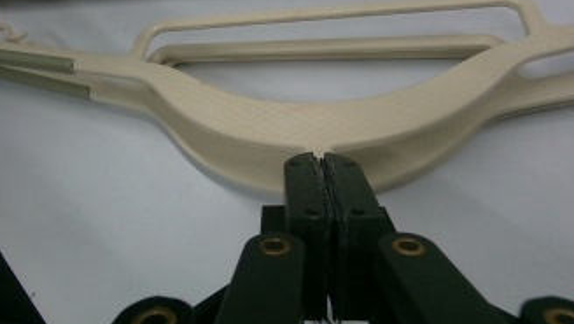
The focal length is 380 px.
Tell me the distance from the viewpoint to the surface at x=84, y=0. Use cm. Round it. 21 cm
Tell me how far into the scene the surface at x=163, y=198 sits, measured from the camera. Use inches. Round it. 6 in
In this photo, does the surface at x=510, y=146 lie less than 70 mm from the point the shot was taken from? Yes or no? no
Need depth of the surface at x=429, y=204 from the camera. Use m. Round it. 0.13 m
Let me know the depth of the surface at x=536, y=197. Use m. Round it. 0.13 m
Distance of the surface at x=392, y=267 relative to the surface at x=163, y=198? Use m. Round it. 0.11 m
